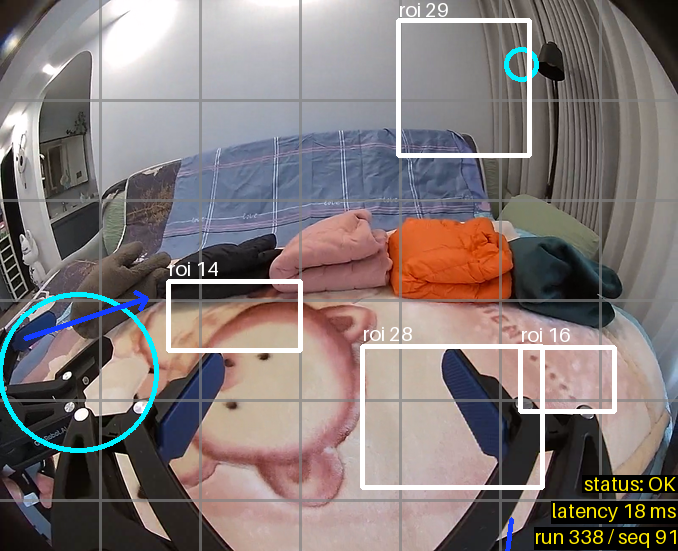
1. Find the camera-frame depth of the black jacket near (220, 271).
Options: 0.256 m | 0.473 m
0.473 m
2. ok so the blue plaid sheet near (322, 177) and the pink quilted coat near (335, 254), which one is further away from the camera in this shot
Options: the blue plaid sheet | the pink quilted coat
the blue plaid sheet
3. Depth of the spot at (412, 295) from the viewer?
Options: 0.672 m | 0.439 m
0.439 m
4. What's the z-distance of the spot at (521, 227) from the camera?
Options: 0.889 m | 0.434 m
0.889 m
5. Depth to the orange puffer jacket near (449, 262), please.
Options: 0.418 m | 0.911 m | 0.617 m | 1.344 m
0.418 m
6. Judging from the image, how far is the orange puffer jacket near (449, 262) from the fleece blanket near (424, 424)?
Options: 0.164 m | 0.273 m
0.273 m
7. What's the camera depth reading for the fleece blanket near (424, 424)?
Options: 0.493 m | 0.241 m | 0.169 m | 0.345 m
0.241 m
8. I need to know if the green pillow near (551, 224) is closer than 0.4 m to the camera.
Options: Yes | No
No
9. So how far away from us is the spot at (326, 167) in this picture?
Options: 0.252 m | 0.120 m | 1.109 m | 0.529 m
1.109 m
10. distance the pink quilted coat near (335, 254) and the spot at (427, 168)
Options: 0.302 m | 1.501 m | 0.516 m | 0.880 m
0.880 m
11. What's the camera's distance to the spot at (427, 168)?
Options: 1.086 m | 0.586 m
1.086 m
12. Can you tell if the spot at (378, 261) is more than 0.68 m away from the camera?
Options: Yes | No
No
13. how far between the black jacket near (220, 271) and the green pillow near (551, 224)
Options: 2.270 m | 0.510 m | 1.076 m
1.076 m
